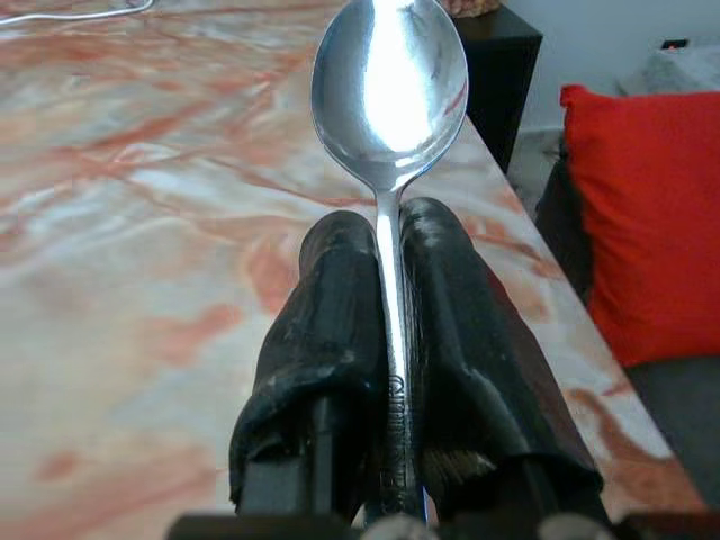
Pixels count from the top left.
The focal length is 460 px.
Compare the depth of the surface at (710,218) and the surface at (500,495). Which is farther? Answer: The surface at (710,218) lies farther out.
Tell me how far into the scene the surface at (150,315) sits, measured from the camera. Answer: I'd say 22.1 centimeters.
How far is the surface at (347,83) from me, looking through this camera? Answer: About 11.5 centimeters from the camera.
